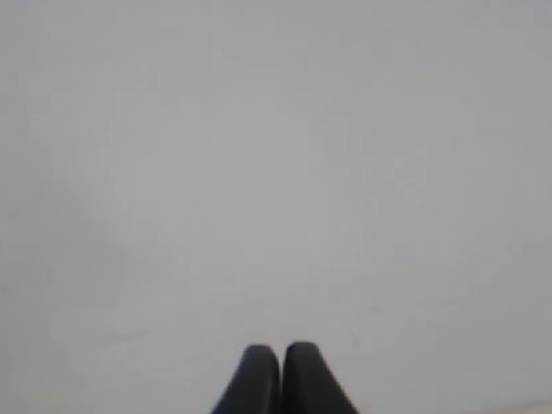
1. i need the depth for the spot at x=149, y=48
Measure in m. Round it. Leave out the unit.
0.55
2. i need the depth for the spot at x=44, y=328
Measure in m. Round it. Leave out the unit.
0.63
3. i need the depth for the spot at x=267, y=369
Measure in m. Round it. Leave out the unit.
0.10
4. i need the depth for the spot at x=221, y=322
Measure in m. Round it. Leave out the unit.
0.62
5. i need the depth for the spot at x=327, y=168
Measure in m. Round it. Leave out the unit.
0.57
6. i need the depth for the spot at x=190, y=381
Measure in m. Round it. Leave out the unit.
0.64
